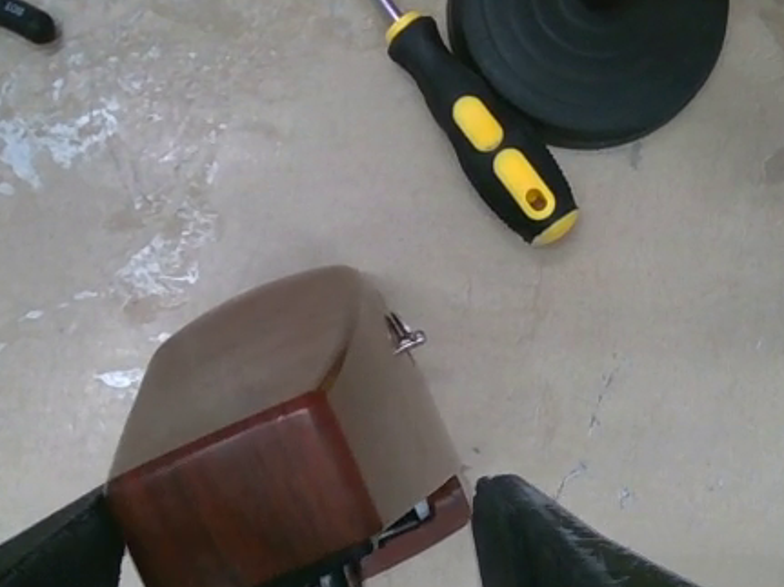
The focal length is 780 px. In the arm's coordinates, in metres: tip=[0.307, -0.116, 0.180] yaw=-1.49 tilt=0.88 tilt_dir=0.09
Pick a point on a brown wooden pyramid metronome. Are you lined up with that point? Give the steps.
Brown wooden pyramid metronome: at (286, 487)
Going straight down, the gripper lands at: (312, 492)
Offset right in the picture: about -0.002 m
Offset up in the picture: about 0.004 m
Picture right, in the arm's axes = (cos(yaw), sin(yaw)) = (cos(-1.49), sin(-1.49)) = (0.081, -0.997)
Picture up, in the arm's axes = (-sin(yaw), cos(yaw)) = (0.997, 0.081)
Move = offset right * picture right + offset up * picture up = -0.002 * (0.081, -0.997) + 0.004 * (0.997, 0.081) = (0.004, 0.002) m
Target = tip + move = (0.307, -0.116) + (0.004, 0.002) = (0.311, -0.114) m
Length of the move = sqrt(0.004^2 + 0.002^2) = 0.004 m
Lined up (within 0.02 m)? 0.004 < 0.02, so yes
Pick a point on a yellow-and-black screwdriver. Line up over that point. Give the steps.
Yellow-and-black screwdriver: at (510, 166)
Going straight down, the gripper lands at: (312, 492)
Offset right in the picture: about 0.063 m
Offset up in the picture: about 0.102 m
Picture right, in the arm's axes = (cos(yaw), sin(yaw)) = (cos(-1.49), sin(-1.49)) = (0.081, -0.997)
Picture up, in the arm's axes = (-sin(yaw), cos(yaw)) = (0.997, 0.081)
Move = offset right * picture right + offset up * picture up = 0.063 * (0.081, -0.997) + 0.102 * (0.997, 0.081) = (0.107, -0.055) m
Target = tip + move = (0.307, -0.116) + (0.107, -0.055) = (0.414, -0.171) m
Length of the move = sqrt(0.107^2 + (-0.055)^2) = 0.120 m
Already lined up (within 0.02 m)? 0.120 >= 0.02, so no
